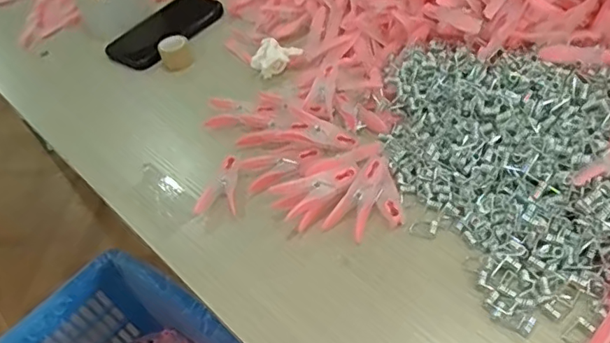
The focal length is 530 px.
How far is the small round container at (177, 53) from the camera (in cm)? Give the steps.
Opposite edges: (171, 36), (181, 70)
Real span ≈ 4.3 cm
Span in pixels = √((181 − 171)² + (70 − 36)²) = 35 px
Depth = focal length × real span / span in pixels = 530 × 4.3 / 35 = 65.1 cm
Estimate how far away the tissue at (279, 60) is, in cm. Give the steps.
Opposite edges: (294, 46), (265, 79)
Real span ≈ 4.9 cm
Span in pixels = √((294 − 265)² + (79 − 46)²) = 44 px
Depth = focal length × real span / span in pixels = 530 × 4.9 / 44 = 59.0 cm
